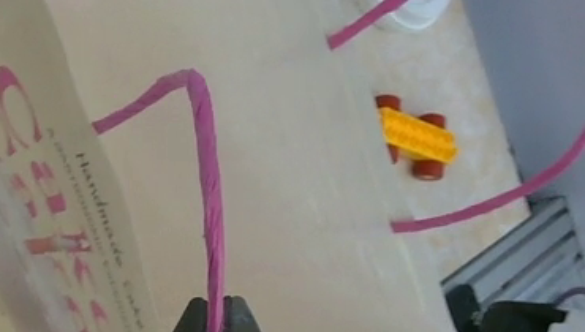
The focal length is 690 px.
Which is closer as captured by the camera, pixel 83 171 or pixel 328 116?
pixel 83 171

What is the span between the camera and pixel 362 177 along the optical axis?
0.838 ft

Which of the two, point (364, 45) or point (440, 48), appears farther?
point (440, 48)

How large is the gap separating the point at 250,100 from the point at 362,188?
5.3cm

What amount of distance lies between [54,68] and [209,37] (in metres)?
0.066

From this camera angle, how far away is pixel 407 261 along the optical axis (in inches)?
10.29

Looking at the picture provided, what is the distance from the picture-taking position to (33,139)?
20.6cm

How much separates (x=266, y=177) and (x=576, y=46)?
2.069 feet

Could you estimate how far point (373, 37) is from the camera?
2.246ft

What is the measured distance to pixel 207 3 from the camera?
0.762 ft

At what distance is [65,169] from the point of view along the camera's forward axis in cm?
19.6

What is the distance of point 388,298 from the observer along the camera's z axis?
258 millimetres

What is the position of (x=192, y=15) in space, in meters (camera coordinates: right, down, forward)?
(-0.034, -0.050, 0.231)

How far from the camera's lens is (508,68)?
84.2cm

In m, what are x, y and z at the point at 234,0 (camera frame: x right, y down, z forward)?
(-0.020, -0.055, 0.235)

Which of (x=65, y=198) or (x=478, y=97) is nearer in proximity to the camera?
(x=65, y=198)
